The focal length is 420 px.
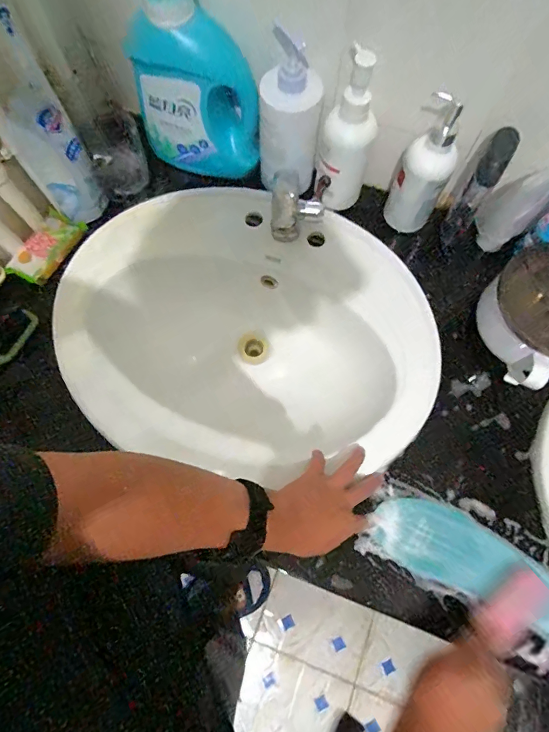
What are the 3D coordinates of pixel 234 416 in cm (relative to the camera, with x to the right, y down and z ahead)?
(-6.8, 8.8, 71.9)

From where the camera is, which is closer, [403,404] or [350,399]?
[403,404]

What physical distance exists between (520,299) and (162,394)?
0.563 meters

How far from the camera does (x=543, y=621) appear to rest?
0.480 metres

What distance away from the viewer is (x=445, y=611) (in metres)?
0.497

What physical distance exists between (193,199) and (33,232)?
0.802 feet

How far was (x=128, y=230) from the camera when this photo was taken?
635 mm

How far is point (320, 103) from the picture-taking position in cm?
53.8

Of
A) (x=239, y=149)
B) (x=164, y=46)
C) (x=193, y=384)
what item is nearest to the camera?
(x=164, y=46)

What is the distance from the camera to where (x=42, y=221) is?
2.037ft

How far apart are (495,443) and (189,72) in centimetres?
62.4

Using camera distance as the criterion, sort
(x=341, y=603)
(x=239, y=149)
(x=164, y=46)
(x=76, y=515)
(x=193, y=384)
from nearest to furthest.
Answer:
1. (x=76, y=515)
2. (x=164, y=46)
3. (x=239, y=149)
4. (x=193, y=384)
5. (x=341, y=603)

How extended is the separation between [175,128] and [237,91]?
0.106 metres

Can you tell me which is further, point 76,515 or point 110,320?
point 110,320

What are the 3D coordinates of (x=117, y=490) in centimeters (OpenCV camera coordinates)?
(-11.7, 9.2, 31.1)

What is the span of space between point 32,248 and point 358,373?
0.512 metres

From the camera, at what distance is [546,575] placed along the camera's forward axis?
1.651ft

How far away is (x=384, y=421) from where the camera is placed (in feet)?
1.839

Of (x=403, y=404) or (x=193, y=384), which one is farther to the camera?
(x=193, y=384)

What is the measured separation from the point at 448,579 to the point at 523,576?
8.9 centimetres

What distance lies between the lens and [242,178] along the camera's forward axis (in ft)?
2.199

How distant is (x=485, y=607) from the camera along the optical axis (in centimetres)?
49.2

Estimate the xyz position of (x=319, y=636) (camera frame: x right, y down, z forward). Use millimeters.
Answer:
(127, 762, 1177)
